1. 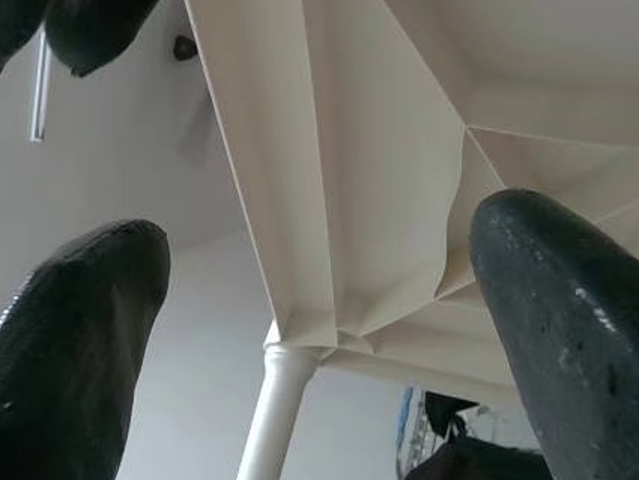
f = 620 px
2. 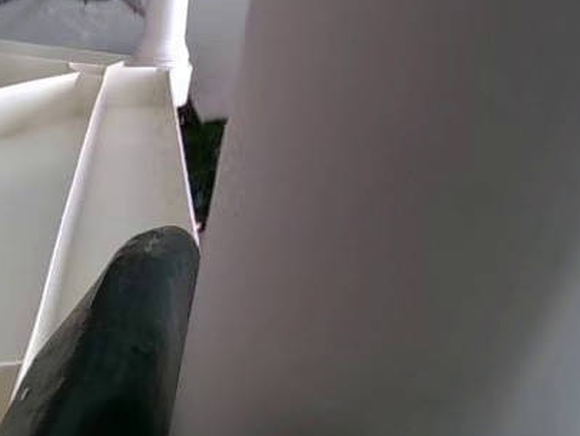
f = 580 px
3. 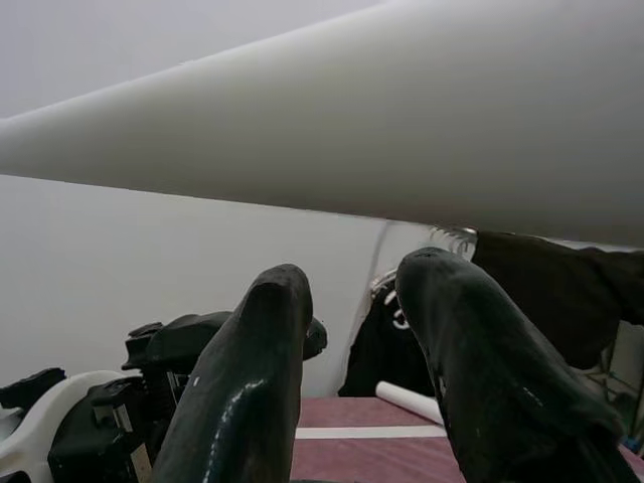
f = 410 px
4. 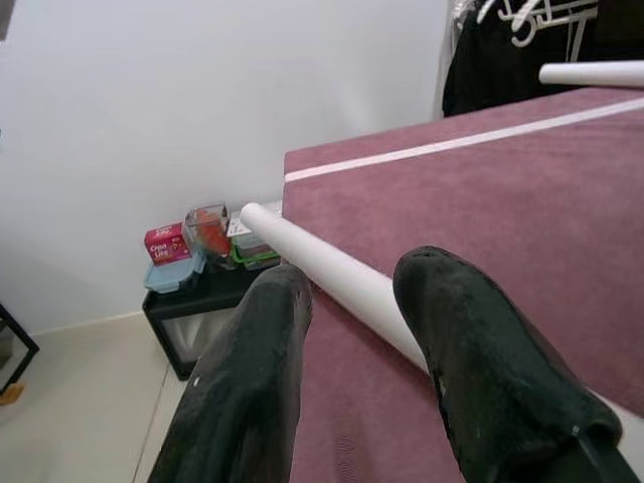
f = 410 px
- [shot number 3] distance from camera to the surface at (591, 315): 800mm.
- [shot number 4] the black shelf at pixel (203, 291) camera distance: 912mm.
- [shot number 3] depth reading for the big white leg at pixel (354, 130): 71mm.
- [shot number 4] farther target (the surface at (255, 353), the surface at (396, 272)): The surface at (396, 272).
